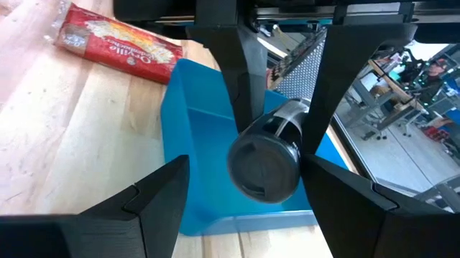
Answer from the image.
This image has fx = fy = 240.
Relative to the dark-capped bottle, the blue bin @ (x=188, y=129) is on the left in the image.
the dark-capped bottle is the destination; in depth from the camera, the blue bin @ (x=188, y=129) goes closer
